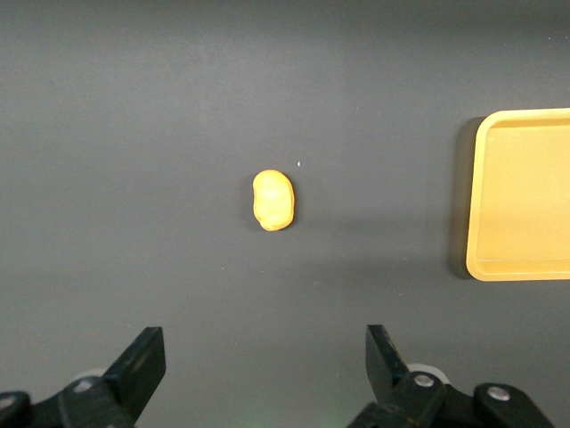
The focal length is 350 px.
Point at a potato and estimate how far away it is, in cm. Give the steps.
Location: (272, 199)
Edge pixels: (273, 169), (275, 231)
Span in the image = √((275 − 273)² + (231 − 169)²) = 62 px
Real span ≈ 9.5 cm
Distance = focal length × real span / span in the image = 350 × 9.5 / 62 = 53.6 cm
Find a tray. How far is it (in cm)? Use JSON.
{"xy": [476, 204], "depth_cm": 52.5}
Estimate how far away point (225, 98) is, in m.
0.530
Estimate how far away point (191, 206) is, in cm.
57.0
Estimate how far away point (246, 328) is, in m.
0.617
